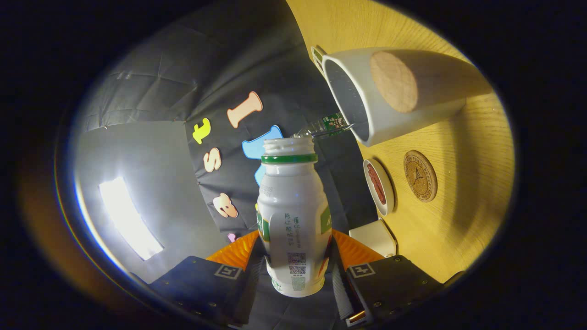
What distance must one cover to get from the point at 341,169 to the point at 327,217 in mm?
581

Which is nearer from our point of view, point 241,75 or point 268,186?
point 268,186

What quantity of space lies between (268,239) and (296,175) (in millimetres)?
57

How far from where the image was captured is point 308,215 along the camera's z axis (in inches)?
3.54

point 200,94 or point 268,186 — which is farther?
point 200,94

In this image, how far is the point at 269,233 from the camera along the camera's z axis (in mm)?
94

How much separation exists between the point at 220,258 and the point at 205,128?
1035mm

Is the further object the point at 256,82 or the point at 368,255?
the point at 256,82

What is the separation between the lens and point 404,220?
0.263 meters

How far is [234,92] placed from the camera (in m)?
0.722

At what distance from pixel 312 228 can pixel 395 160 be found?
0.248 m

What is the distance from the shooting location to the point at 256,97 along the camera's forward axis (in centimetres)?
70.7

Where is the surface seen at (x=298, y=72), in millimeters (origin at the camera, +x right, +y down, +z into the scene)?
(0, -583, 615)

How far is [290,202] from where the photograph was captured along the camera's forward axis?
0.089 metres

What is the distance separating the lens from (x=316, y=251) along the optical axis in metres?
0.095

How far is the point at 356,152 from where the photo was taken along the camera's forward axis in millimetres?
624

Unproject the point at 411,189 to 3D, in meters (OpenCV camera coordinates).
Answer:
(0.193, 0.037, 0.203)
